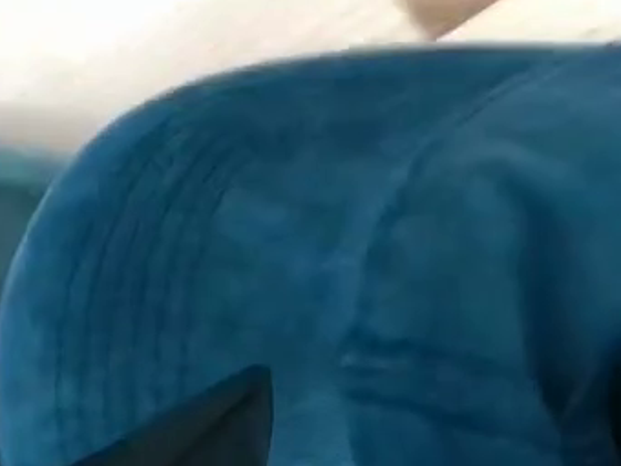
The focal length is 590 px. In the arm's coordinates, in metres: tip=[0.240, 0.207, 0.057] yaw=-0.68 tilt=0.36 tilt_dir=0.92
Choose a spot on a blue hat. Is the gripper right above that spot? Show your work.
Blue hat: at (461, 291)
Where the gripper would land: (435, 388)
Gap right in the image ≈ 0.005 m
Gap up in the image ≈ 0.018 m
Image right, in the arm's axes = (cos(yaw), sin(yaw)) = (cos(-0.68), sin(-0.68)) = (0.778, -0.629)
Image up, in the arm's axes = (-sin(yaw), cos(yaw)) = (0.629, 0.778)
Move = gap right · image right + gap up · image up = 0.005 · (0.778, -0.629) + 0.018 · (0.629, 0.778) = (0.015, 0.011) m
Goal = tip + move = (0.240, 0.207) + (0.015, 0.011) = (0.255, 0.218) m
Length of the move = √(0.015² + 0.011²) = 0.019 m
Lined up (within 0.02 m)? 0.019 < 0.02, so yes
